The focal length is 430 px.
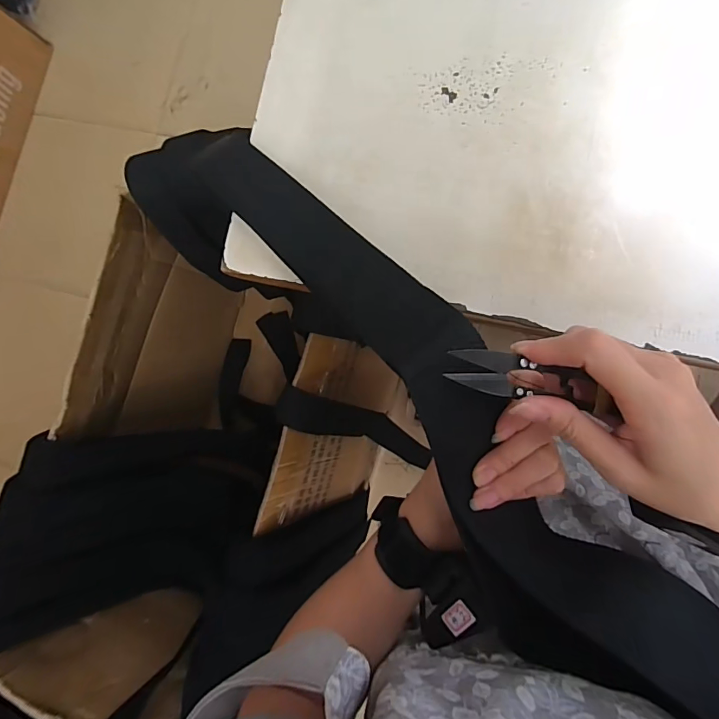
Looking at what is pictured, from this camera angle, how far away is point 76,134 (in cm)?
134.8

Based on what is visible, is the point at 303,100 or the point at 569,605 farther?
the point at 303,100

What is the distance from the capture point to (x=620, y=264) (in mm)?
293

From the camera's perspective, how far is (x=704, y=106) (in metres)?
0.273

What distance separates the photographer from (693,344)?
28.4 centimetres

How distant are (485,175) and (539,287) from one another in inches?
3.86

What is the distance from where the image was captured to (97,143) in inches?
54.57

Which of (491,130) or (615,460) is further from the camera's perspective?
(491,130)

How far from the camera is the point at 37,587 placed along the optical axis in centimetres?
74.1

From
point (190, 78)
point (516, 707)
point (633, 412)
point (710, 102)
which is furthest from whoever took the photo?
point (190, 78)

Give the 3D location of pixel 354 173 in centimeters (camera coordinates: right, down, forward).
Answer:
(-0.3, -15.5, 33.7)

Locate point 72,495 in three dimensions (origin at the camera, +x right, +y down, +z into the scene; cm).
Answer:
(-42.9, 19.5, 74.7)

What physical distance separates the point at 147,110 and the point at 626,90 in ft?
4.332

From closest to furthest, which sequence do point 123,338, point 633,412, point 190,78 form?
point 633,412 → point 123,338 → point 190,78

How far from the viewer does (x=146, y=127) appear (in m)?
1.241

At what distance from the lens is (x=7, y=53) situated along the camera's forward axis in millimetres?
1187

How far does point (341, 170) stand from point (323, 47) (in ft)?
0.366

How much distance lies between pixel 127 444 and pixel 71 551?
16.4cm

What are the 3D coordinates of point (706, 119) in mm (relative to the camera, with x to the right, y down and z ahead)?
(260, -180, 273)

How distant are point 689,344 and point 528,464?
16.3cm

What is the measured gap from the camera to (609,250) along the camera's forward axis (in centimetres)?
29.4

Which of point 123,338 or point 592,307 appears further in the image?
point 123,338

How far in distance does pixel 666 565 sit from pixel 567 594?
229 millimetres
